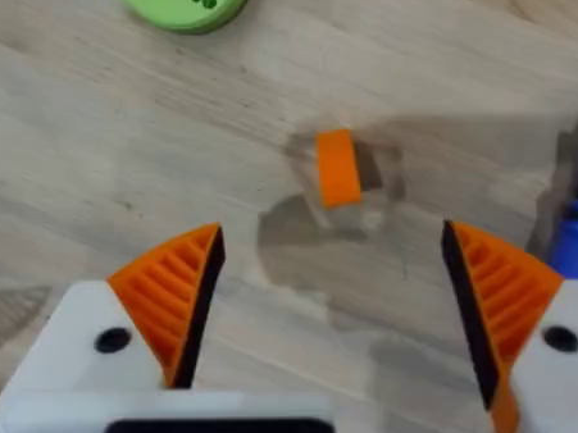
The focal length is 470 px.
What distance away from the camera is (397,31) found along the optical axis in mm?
301

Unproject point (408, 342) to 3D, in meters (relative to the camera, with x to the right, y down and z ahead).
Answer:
(0.085, 0.090, 0.330)

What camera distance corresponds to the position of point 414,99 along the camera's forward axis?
12.01 inches

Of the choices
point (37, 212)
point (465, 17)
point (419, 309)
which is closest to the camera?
point (465, 17)

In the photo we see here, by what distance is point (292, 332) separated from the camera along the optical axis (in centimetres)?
34.1

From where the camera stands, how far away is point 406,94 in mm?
305

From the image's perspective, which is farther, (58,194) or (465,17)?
(58,194)

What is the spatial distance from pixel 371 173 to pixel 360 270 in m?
0.069

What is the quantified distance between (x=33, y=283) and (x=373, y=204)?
0.847 ft

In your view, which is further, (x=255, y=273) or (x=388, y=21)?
(x=255, y=273)

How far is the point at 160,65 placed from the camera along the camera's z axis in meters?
0.327

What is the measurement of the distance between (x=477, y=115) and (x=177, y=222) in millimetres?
219

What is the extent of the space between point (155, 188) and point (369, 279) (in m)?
0.164

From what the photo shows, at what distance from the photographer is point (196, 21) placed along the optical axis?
0.299 metres

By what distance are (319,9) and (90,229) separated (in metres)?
0.224

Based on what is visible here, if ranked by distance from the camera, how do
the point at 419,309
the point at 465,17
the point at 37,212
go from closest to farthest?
1. the point at 465,17
2. the point at 419,309
3. the point at 37,212

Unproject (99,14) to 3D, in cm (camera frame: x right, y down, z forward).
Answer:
(-12.9, -13.8, 32.8)

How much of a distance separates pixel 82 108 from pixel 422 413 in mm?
326

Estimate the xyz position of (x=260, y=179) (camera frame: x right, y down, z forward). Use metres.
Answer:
(-0.019, -0.026, 0.328)

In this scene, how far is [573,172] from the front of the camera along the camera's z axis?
11.67 inches

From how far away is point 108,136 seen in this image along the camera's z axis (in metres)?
0.339

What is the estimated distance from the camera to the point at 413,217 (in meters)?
0.316
